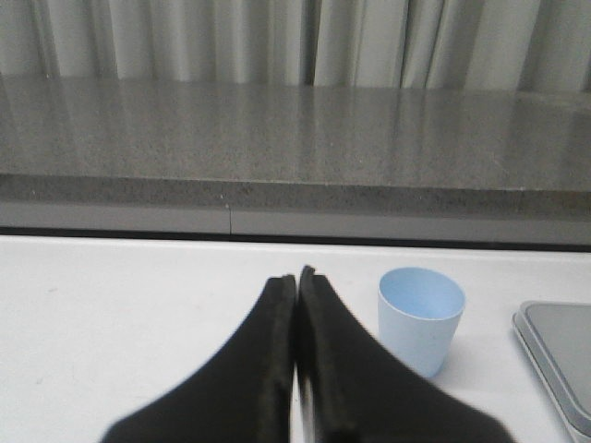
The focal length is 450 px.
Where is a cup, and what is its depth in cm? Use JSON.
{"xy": [421, 302], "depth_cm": 44.4}
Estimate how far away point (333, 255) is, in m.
0.602
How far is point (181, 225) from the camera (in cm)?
62.3
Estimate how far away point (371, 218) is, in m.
0.614
